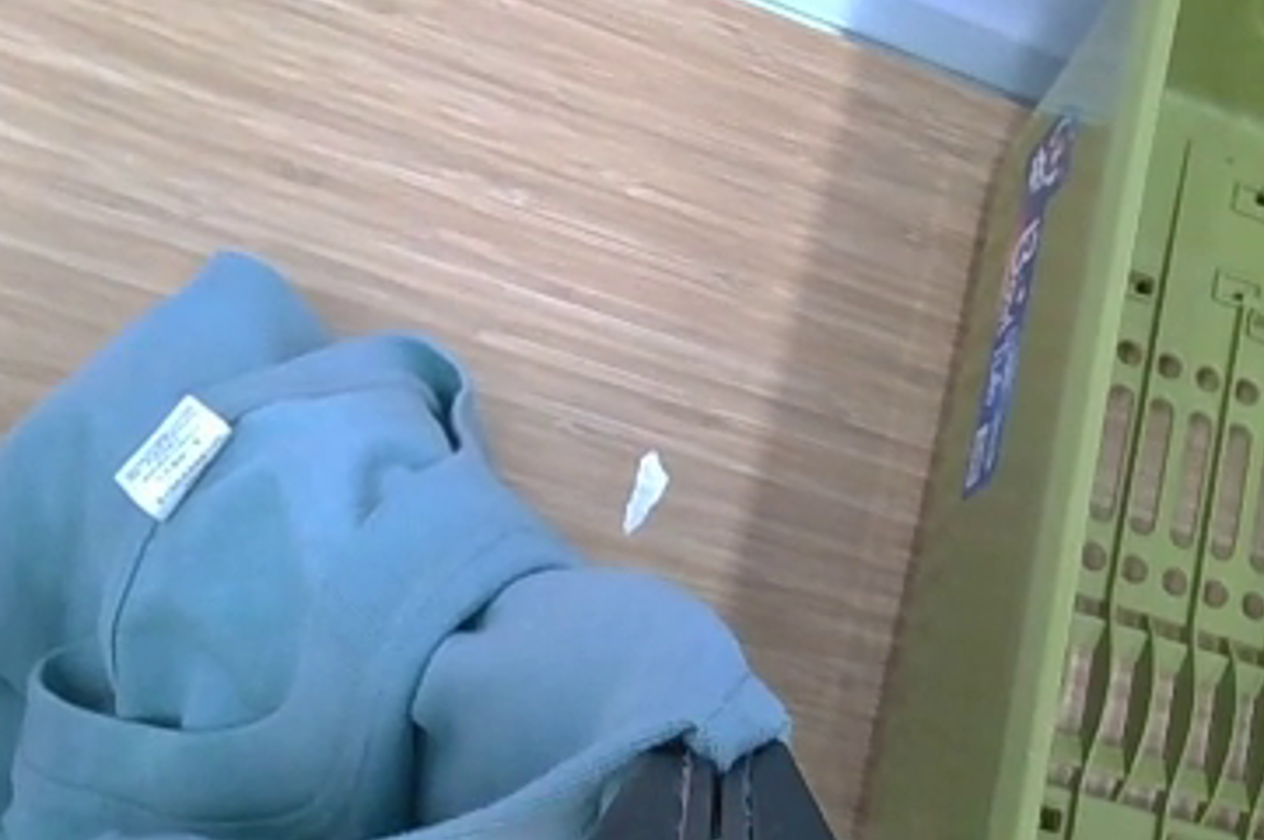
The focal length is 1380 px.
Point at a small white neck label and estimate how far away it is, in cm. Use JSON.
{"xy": [183, 446], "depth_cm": 36.6}
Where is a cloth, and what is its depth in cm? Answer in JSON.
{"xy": [313, 708], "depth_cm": 32.2}
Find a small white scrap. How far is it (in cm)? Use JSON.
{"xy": [649, 488], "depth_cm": 45.5}
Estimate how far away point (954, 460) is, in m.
0.439
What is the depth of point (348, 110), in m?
0.453
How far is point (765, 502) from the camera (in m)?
0.465
